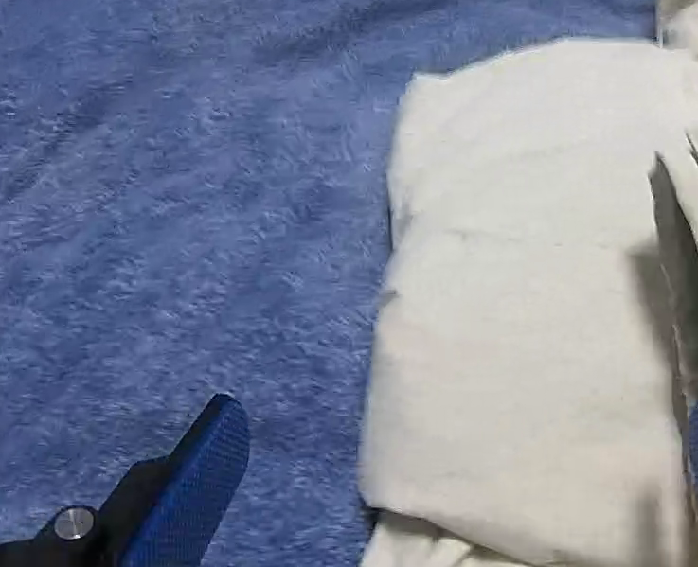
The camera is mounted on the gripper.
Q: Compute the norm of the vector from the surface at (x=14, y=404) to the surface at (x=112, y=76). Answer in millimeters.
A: 196 millimeters.
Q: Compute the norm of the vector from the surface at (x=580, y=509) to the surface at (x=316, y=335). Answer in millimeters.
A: 110 millimeters.
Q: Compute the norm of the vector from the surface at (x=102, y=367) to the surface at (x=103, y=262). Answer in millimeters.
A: 53 millimeters.
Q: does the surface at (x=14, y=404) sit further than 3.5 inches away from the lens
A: Yep.
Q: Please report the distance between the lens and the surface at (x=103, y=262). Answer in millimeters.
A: 236 millimeters.
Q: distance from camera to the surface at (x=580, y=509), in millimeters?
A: 139 millimeters.
